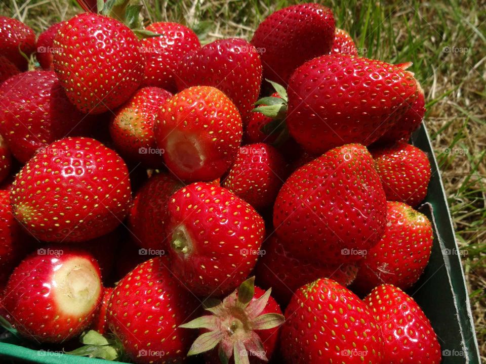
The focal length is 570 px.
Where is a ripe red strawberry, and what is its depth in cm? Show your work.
Position in the image: (346, 100)
Endpoints: (287, 115), (416, 84)
Span in pixels = √((416 - 287)² + (115 - 84)²) = 133 px
True span ≈ 4.1 cm
Depth = focal length × true span / span in pixels = 570 × 4.1 / 133 = 17.6 cm
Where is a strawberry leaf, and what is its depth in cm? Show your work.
Position in the image: (205, 343)
Endpoints: (187, 354), (222, 332)
Span in pixels = √((222 - 187)² + (354 - 332)²) = 41 px
True span ≈ 1.2 cm
Depth = focal length × true span / span in pixels = 570 × 1.2 / 41 = 16.7 cm
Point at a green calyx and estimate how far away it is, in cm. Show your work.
Position in the image: (274, 114)
Endpoints: (272, 81), (277, 146)
Span in pixels = √((277 - 272)² + (146 - 81)²) = 65 px
True span ≈ 2.2 cm
Depth = focal length × true span / span in pixels = 570 × 2.2 / 65 = 19.3 cm
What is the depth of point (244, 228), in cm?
16.8
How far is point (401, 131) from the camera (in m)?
0.208
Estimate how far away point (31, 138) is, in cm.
19.1
